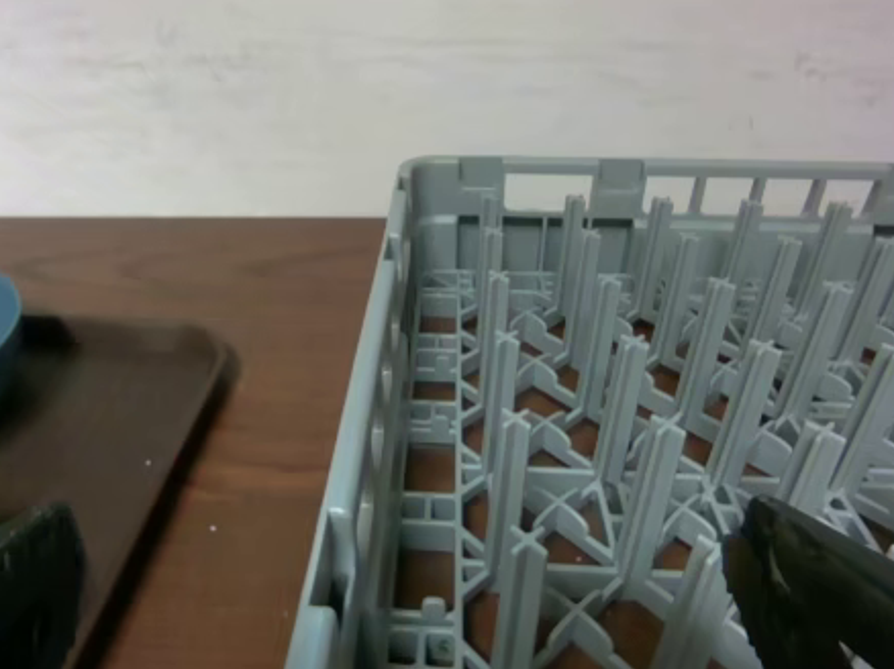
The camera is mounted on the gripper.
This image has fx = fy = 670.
1. Compute the distance along the gripper's forward axis from the finger tips to the brown tray at pixel (x=90, y=437). A rough figure will do. Spell it out.
Twenty-three centimetres.
2. how far sideways is the brown tray at pixel (x=90, y=437) from the tool tip
A rough figure will do. Spell it out.
Seventeen centimetres left.
